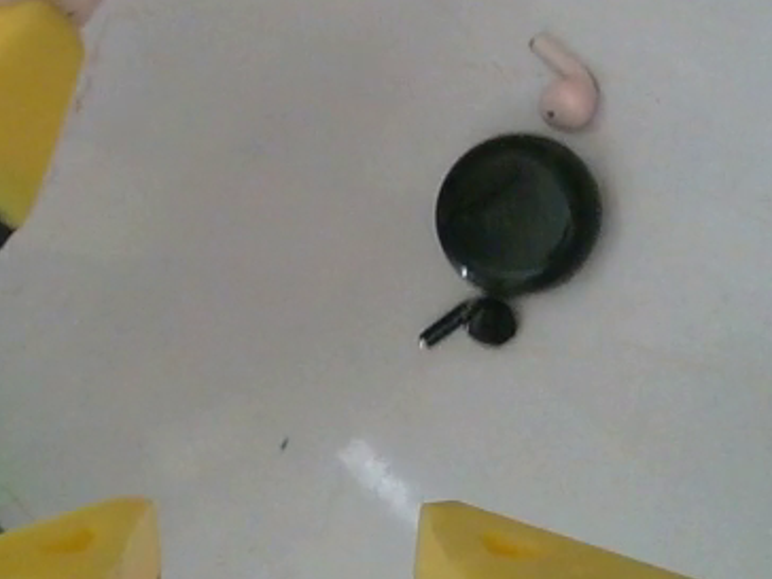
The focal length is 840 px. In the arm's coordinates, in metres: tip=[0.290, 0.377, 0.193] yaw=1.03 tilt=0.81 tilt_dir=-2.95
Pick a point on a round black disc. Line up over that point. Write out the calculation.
Round black disc: at (518, 211)
Going straight down, the gripper lands at: (642, 412)
Gap right in the image ≈ -0.028 m
Gap up in the image ≈ 0.058 m
Image right, in the arm's axes = (cos(yaw), sin(yaw)) = (cos(1.03), sin(1.03)) = (0.515, 0.857)
Image up, in the arm's axes = (-sin(yaw), cos(yaw)) = (-0.857, 0.515)
Move = gap right · image right + gap up · image up = -0.028 · (0.515, 0.857) + 0.058 · (-0.857, 0.515) = (-0.064, 0.006) m
Goal = tip + move = (0.290, 0.377) + (-0.064, 0.006) = (0.226, 0.383) m
Distance to move = √((-0.064)² + 0.006²) = 0.064 m
Lined up already (within 0.02 m)? 0.064 ≥ 0.02, so no
